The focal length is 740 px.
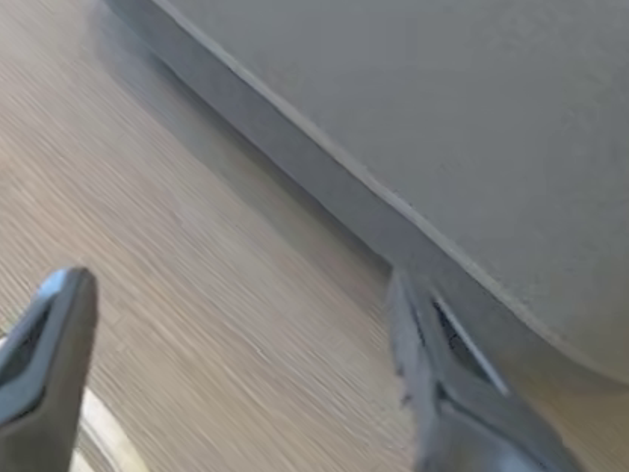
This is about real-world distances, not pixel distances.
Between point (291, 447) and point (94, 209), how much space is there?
0.22 m

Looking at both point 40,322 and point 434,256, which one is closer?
point 40,322

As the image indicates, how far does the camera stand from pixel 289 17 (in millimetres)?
445

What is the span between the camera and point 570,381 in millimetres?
505

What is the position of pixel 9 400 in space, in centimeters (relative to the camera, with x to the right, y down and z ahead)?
(-3.5, 1.9, 8.3)

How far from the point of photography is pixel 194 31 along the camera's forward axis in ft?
1.64

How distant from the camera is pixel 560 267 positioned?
429mm

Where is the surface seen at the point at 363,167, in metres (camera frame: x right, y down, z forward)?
(0.030, -0.045, 0.476)

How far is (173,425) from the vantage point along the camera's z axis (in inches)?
18.62

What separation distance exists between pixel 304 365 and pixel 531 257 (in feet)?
0.59

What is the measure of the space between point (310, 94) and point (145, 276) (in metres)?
0.18

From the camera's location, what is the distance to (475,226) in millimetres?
448

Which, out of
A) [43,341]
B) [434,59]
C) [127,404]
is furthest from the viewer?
[127,404]

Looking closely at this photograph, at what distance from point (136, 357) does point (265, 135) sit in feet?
0.59

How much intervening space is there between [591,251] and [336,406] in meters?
0.20

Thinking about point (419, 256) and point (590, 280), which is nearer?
point (590, 280)

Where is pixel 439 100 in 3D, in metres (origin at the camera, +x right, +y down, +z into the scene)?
(0.068, -0.076, 0.416)

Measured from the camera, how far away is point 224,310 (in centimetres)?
53.1

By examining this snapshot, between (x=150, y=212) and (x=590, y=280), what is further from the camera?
(x=150, y=212)

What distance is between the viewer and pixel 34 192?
52.4 centimetres

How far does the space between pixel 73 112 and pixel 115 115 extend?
0.109 feet

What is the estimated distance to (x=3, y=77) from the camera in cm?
56.9

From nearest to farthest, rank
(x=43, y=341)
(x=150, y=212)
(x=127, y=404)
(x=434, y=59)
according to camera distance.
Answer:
(x=43, y=341), (x=434, y=59), (x=127, y=404), (x=150, y=212)
